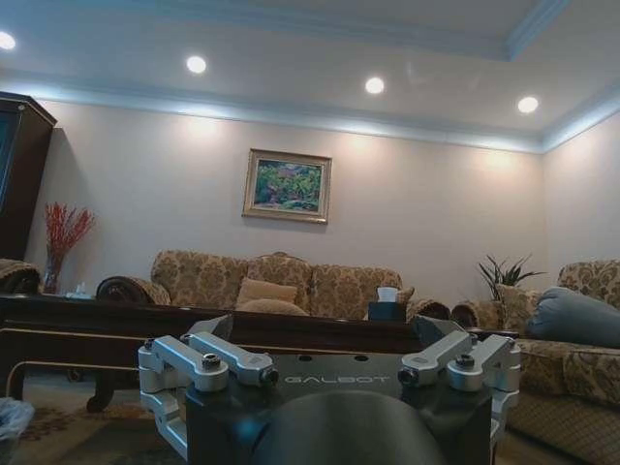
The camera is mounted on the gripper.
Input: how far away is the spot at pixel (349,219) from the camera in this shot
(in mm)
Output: Estimated at 3550 mm.
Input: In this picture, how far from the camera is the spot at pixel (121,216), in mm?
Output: 3328 mm or so.
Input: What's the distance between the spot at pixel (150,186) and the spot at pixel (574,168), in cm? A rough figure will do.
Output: 389 cm
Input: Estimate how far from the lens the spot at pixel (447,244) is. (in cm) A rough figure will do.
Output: The camera is 360 cm from the spot at pixel (447,244).
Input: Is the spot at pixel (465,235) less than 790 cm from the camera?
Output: yes
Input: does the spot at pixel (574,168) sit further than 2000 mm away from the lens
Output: yes
